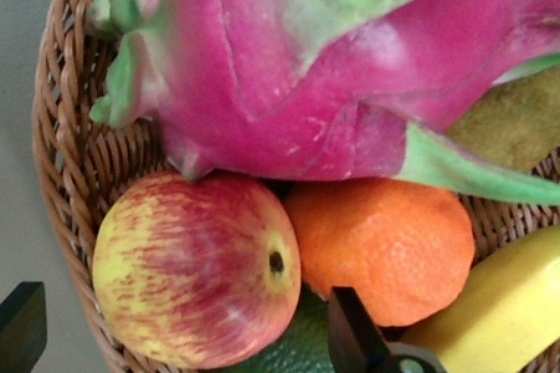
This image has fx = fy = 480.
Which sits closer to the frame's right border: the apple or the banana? the banana
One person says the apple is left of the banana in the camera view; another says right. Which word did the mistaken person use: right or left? right
